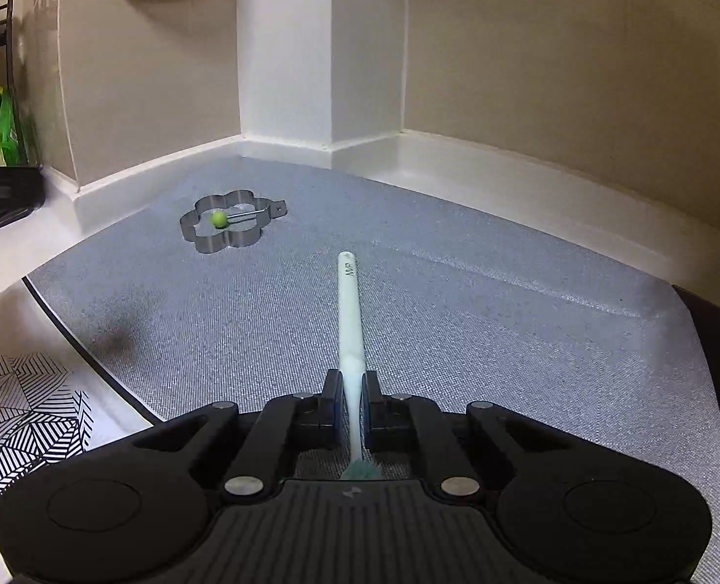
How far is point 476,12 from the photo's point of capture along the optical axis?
1.061 ft

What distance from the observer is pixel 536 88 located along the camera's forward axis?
1.106 ft

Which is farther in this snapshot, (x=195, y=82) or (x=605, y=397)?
(x=195, y=82)

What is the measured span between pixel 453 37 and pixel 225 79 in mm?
280

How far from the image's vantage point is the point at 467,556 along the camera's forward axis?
1.58 inches

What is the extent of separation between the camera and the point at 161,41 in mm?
284

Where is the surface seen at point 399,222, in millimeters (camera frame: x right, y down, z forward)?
(33, -58, 300)

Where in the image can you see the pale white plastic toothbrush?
(348,308)

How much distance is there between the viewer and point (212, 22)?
1.050 ft

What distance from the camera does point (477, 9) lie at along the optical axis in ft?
1.05

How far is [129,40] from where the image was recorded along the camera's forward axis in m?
0.26

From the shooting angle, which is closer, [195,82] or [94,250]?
[94,250]

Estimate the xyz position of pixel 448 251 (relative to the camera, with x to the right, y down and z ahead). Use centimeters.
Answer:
(6.6, -3.1, 27.1)

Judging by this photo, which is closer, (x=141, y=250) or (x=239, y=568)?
(x=239, y=568)

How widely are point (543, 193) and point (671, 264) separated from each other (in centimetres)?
17.3

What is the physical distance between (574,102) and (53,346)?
1.688 feet

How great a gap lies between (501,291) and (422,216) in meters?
0.10

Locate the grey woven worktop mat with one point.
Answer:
(454,319)

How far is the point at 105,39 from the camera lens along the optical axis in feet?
0.77
